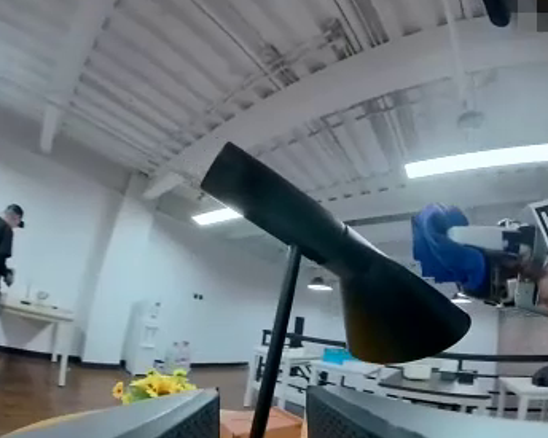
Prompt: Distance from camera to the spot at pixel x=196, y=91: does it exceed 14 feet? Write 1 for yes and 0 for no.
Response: 0

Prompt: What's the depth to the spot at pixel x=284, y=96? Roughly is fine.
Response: 6 feet

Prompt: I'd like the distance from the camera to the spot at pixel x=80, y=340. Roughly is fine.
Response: 8 feet

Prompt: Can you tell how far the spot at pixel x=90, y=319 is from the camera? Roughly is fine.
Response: 8 feet

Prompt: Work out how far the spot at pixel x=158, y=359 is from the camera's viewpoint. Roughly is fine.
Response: 10 feet

